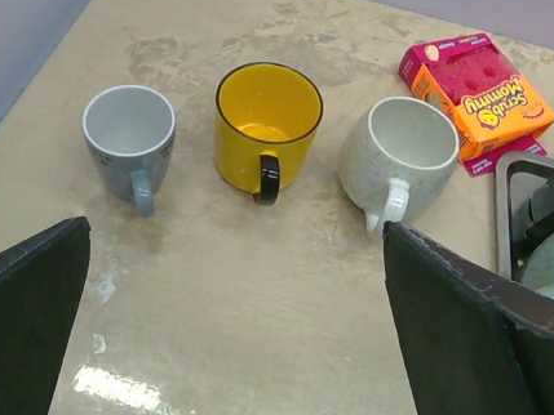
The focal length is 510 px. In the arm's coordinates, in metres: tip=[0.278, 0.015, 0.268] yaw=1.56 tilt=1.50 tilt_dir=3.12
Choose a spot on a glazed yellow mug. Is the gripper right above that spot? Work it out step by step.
Glazed yellow mug: at (270, 107)
Spot straight below the gripper: (206, 408)
Error right in the picture ≈ 0.043 m
Error up in the picture ≈ 0.249 m
Picture right, in the arm's axes = (cos(yaw), sin(yaw)) = (cos(1.56), sin(1.56)) = (0.011, 1.000)
Picture up, in the arm's axes = (-sin(yaw), cos(yaw)) = (-1.000, 0.011)
Move = error right × picture right + error up × picture up = 0.043 × (0.011, 1.000) + 0.249 × (-1.000, 0.011) = (-0.249, 0.046) m
New position = tip + move = (0.278, 0.015) + (-0.249, 0.046) = (0.029, 0.061) m
Distance to move = √((-0.249)² + 0.046²) = 0.253 m
Lined up (within 0.02 m)? 0.253 ≥ 0.02, so no
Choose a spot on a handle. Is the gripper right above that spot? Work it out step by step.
Handle: at (270, 165)
Spot straight below the gripper: (206, 408)
Error right in the picture ≈ 0.036 m
Error up in the picture ≈ 0.153 m
Picture right, in the arm's axes = (cos(yaw), sin(yaw)) = (cos(1.56), sin(1.56)) = (0.011, 1.000)
Picture up, in the arm's axes = (-sin(yaw), cos(yaw)) = (-1.000, 0.011)
Move = error right × picture right + error up × picture up = 0.036 × (0.011, 1.000) + 0.153 × (-1.000, 0.011) = (-0.153, 0.038) m
New position = tip + move = (0.278, 0.015) + (-0.153, 0.038) = (0.125, 0.053) m
Distance to move = √((-0.153)² + 0.038²) = 0.158 m
Lined up (within 0.02 m)? 0.158 ≥ 0.02, so no
